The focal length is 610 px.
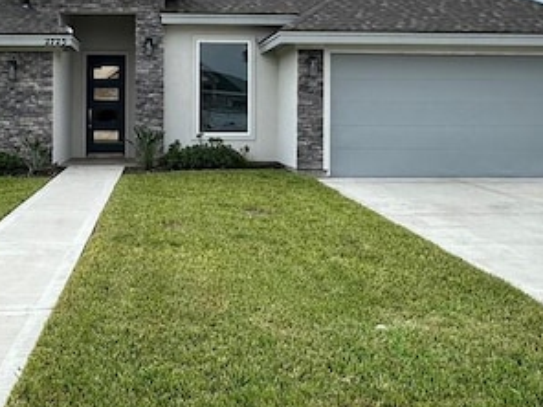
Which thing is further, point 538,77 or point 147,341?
point 538,77

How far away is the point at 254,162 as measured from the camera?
13.1 metres

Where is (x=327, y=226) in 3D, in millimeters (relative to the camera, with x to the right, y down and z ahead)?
(611, 233, 7331)

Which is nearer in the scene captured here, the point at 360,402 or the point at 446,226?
the point at 360,402

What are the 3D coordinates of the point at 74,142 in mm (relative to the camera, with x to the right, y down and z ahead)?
(-4777, -1467, 14265)

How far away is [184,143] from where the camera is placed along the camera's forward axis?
42.3 ft

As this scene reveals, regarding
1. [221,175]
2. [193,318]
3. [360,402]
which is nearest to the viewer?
[360,402]

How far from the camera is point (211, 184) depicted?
34.3ft

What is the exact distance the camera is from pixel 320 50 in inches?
452

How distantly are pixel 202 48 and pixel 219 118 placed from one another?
154cm

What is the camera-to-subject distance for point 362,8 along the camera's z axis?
11820 millimetres

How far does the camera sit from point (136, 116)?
12.5 metres

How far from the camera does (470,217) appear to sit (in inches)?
333

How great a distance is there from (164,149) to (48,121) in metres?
2.49

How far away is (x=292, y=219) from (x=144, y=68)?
610 centimetres

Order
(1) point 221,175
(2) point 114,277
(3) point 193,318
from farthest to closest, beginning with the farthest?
(1) point 221,175
(2) point 114,277
(3) point 193,318

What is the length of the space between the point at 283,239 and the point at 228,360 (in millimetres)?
3130

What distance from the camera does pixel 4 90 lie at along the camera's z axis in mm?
11362

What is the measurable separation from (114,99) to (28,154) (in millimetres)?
3348

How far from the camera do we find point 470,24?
11.8 meters

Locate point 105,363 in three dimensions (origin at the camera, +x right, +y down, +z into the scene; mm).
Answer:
(-923, 872, 3431)

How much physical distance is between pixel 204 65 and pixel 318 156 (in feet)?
10.4

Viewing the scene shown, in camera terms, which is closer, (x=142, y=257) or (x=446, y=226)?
(x=142, y=257)
